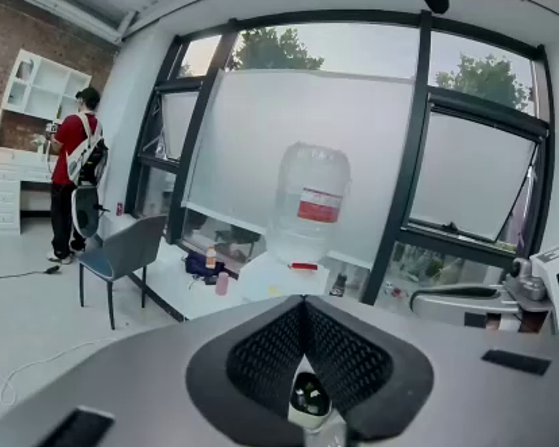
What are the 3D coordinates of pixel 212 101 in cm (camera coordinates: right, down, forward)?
(-62.7, -106.4, 161.9)

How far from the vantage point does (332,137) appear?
119.2 centimetres

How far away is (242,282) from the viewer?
2.388 ft

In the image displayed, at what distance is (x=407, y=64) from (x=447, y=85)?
30.6 centimetres

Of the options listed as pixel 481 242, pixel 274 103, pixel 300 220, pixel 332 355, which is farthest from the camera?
pixel 274 103

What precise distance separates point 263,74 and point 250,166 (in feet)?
2.501

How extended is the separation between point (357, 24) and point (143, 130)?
2.377 m

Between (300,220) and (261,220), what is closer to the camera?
(300,220)

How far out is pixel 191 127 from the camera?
160.5 centimetres

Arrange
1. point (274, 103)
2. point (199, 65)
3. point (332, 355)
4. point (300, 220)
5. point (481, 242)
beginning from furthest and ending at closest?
point (199, 65), point (274, 103), point (481, 242), point (300, 220), point (332, 355)

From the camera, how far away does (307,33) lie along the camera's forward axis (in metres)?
1.205

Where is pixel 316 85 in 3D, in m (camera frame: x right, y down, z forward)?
(0.237, -0.952, 1.204)

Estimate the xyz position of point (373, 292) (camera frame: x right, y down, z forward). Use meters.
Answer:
(0.531, 0.413, 1.095)

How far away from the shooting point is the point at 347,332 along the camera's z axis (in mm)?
69

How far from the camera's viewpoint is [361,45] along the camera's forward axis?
1040 mm

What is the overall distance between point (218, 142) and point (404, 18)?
5.754ft

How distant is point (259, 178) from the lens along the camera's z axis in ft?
4.781

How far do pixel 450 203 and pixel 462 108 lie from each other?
0.584 m

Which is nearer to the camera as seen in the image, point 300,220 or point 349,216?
point 300,220

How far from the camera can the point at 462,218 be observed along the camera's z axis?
98.2 cm

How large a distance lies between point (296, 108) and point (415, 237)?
3.721ft

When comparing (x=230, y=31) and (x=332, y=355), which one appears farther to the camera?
(x=230, y=31)

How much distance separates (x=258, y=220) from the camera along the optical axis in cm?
149.2
